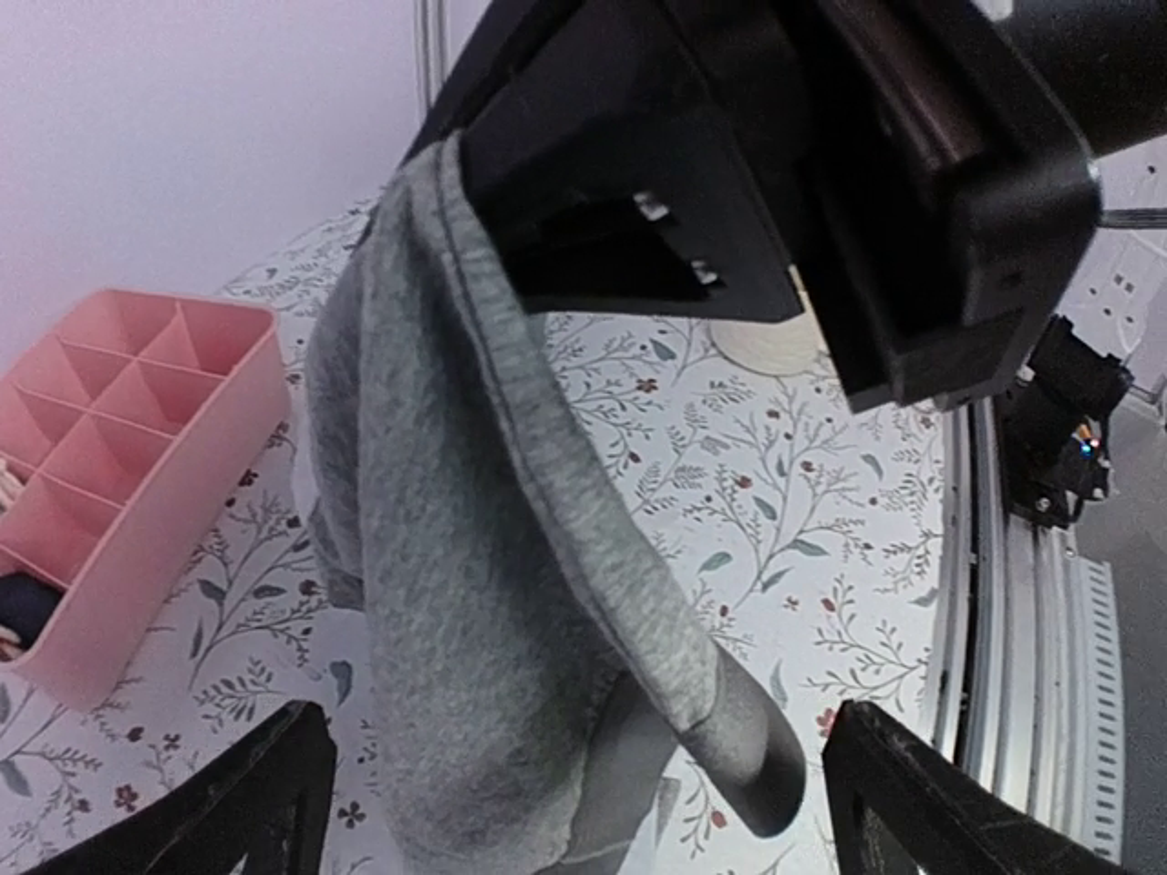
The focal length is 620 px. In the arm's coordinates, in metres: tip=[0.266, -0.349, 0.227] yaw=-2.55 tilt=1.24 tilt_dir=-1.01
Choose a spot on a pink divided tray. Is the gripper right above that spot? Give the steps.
Pink divided tray: at (128, 514)
Where the gripper would land: (551, 838)
Error right in the picture ≈ -0.235 m
Error up in the picture ≈ 0.134 m
Picture right, in the arm's axes = (cos(yaw), sin(yaw)) = (cos(-2.55), sin(-2.55)) = (-0.830, -0.558)
Picture up, in the arm's axes = (-sin(yaw), cos(yaw)) = (0.558, -0.830)
Move = error right · picture right + error up · picture up = -0.235 · (-0.830, -0.558) + 0.134 · (0.558, -0.830) = (0.270, 0.020) m
Goal = tip + move = (0.266, -0.349) + (0.270, 0.020) = (0.536, -0.329) m
Length of the move = √(0.270² + 0.020²) = 0.271 m
Lined up (within 0.02 m)? 0.271 ≥ 0.02, so no
